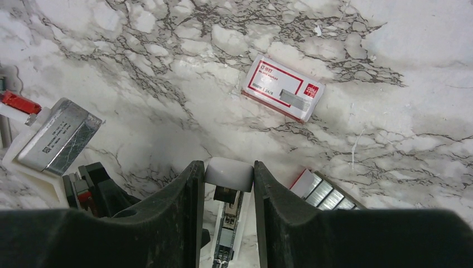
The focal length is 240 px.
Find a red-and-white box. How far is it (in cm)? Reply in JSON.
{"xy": [281, 89], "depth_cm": 21.8}
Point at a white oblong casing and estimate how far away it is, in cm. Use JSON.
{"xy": [228, 173], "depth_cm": 16.2}
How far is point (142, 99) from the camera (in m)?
0.257
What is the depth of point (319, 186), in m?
0.232
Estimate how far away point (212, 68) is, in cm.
24.1
